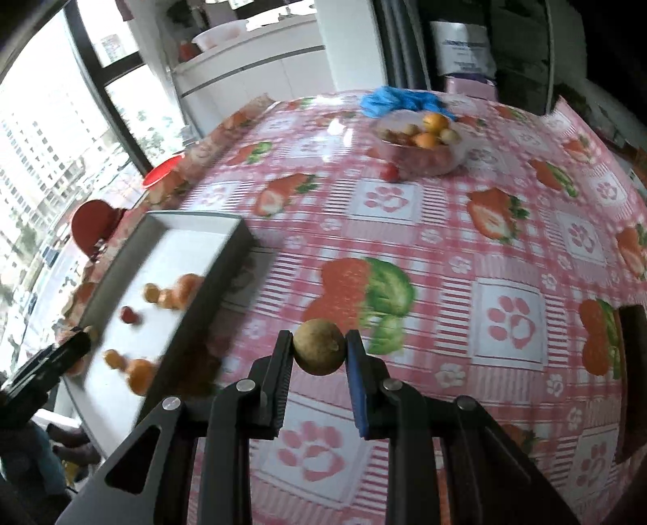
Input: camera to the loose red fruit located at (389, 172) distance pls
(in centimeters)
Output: Somewhere near 25.3 centimeters.
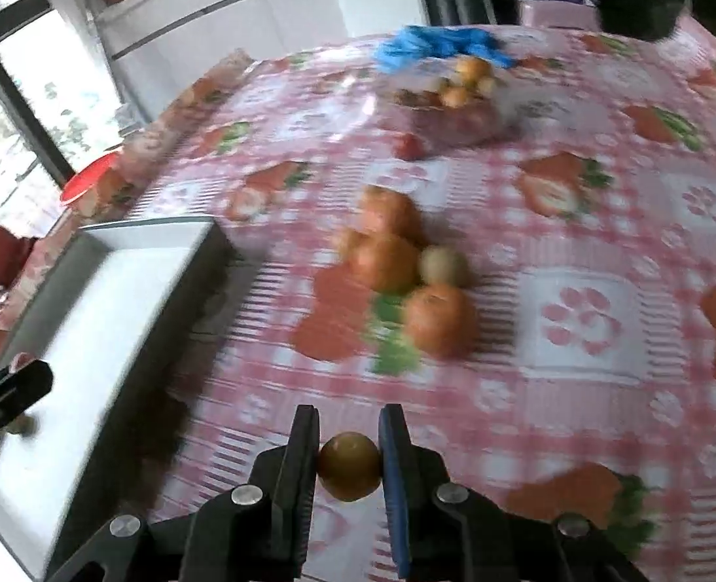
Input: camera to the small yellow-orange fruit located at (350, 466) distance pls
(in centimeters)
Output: Somewhere near 9.8 centimeters.
